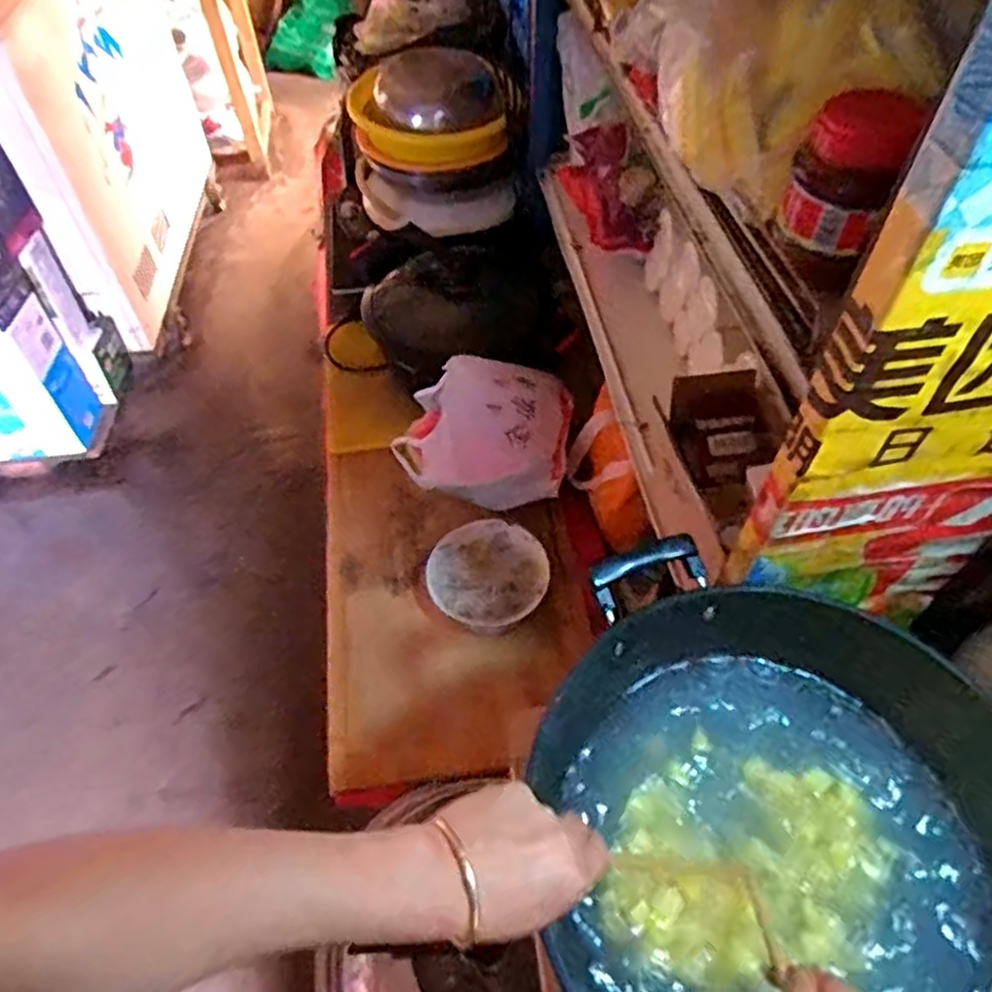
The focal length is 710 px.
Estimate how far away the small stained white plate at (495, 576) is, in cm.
105.1
